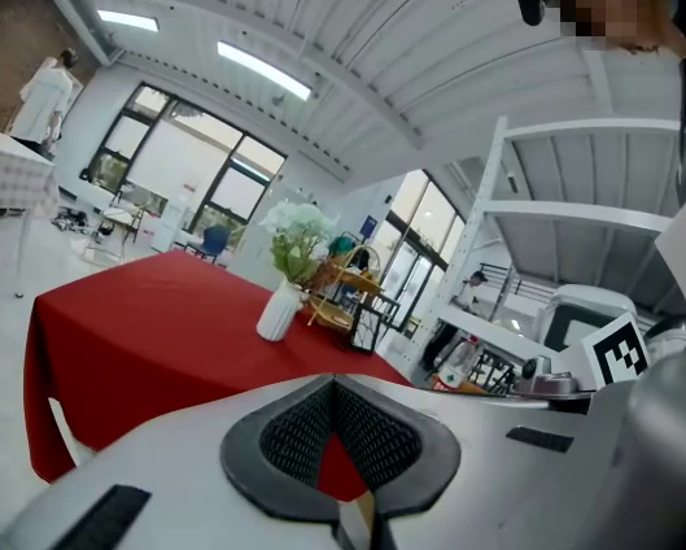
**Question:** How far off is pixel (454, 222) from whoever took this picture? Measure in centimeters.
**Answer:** About 550.3 cm.

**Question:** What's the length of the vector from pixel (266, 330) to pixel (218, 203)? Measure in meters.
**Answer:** I'd say 3.680 m.

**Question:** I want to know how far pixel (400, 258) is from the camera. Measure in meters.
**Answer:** The camera is 4.997 m from pixel (400, 258).

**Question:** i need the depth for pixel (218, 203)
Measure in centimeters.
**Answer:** Its depth is about 304.2 cm.

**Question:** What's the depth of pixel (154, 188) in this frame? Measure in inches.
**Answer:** Approximately 96.0 in.

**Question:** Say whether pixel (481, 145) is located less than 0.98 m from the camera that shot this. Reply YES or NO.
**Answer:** NO

